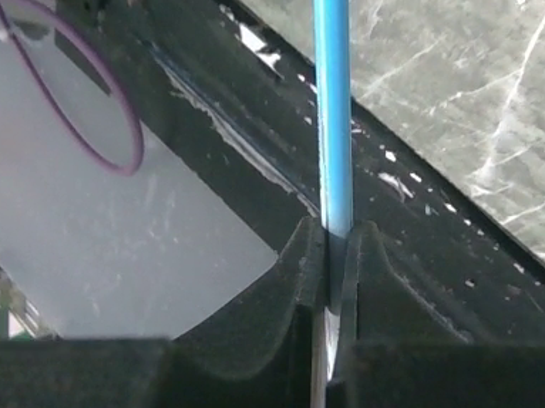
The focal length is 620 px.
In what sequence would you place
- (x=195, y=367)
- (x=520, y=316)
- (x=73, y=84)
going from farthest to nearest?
(x=73, y=84)
(x=520, y=316)
(x=195, y=367)

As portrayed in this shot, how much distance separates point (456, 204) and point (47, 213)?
1.426 feet

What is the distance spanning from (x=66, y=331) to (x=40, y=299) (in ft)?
0.153

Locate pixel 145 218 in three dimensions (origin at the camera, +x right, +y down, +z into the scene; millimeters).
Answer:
(-93, 9, 486)

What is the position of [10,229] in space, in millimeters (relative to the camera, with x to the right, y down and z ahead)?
(-268, 24, 692)

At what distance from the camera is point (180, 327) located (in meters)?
0.525

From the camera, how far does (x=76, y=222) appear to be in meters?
0.575

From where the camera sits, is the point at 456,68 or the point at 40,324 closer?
the point at 456,68

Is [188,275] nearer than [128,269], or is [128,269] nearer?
[188,275]

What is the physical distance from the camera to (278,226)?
37.8 centimetres

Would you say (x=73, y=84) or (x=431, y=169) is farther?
(x=73, y=84)

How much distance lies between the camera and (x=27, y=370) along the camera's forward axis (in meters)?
0.035

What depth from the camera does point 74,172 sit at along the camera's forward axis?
535 mm

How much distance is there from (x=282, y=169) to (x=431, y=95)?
11.2 cm

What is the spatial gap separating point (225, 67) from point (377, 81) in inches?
4.16

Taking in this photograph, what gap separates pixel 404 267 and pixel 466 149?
0.082m

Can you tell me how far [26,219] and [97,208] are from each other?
15.4 cm

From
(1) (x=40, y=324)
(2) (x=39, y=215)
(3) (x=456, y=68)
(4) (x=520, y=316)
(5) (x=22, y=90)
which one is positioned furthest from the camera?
(1) (x=40, y=324)

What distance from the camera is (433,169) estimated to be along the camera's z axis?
0.288 metres

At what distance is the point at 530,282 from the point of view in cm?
27.5

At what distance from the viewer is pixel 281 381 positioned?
0.054 m

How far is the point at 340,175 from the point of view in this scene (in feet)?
0.425

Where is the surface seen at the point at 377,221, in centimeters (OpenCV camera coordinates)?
(5.6, 0.9, 32.4)
